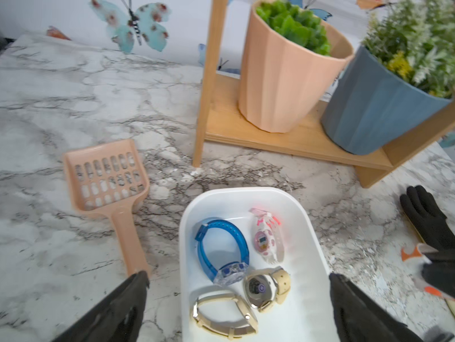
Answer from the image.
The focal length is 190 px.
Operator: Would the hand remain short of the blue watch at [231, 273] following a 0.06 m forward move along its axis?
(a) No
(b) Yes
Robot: (b) Yes
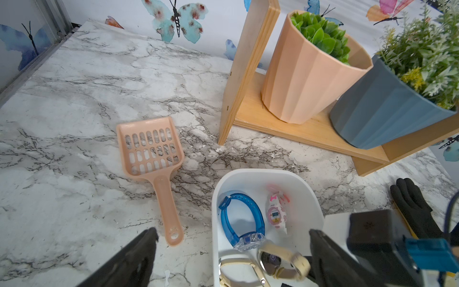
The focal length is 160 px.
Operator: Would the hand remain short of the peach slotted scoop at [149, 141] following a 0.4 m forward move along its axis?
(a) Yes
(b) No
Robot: (b) No
